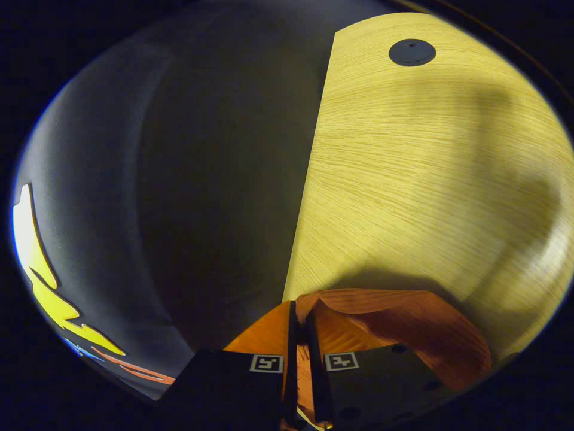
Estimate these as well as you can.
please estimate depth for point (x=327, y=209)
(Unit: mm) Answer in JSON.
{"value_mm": 215}
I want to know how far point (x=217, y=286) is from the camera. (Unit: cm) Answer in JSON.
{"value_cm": 23.0}
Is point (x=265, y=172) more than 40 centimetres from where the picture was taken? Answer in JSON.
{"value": false}
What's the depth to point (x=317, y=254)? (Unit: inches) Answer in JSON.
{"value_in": 9.1}
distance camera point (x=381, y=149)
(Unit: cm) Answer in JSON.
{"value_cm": 14.4}
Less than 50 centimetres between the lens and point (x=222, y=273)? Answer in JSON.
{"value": true}
